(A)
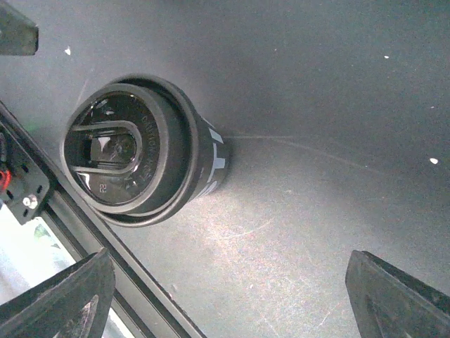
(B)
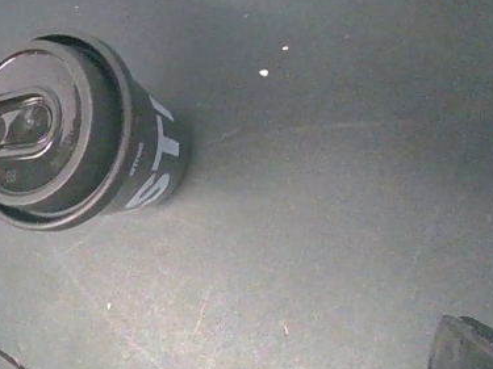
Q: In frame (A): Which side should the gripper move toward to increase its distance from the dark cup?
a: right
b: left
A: a
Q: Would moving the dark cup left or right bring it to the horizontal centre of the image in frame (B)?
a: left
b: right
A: b
